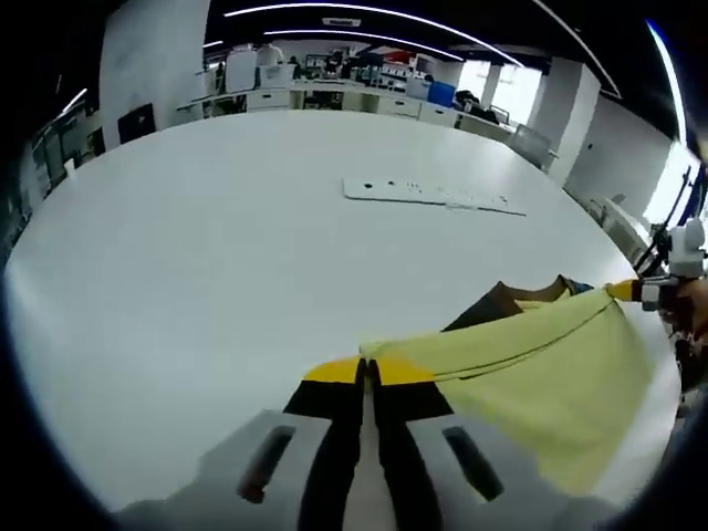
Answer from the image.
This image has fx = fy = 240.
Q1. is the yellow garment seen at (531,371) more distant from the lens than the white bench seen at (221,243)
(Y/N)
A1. N.

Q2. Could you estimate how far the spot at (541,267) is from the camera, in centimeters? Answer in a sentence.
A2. Seen from the camera, the spot at (541,267) lies at a depth of 22.1 centimeters.

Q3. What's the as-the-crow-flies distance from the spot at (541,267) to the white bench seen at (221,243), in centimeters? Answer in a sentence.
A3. A string stretched from the spot at (541,267) to the white bench seen at (221,243) would measure 34.8 centimeters.

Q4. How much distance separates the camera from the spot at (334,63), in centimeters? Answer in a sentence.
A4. The spot at (334,63) appears at a camera distance of 382.6 centimeters.

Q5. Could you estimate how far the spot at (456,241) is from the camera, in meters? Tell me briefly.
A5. The depth of the spot at (456,241) is 0.229 meters.

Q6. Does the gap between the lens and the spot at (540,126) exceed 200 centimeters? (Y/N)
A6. Y.

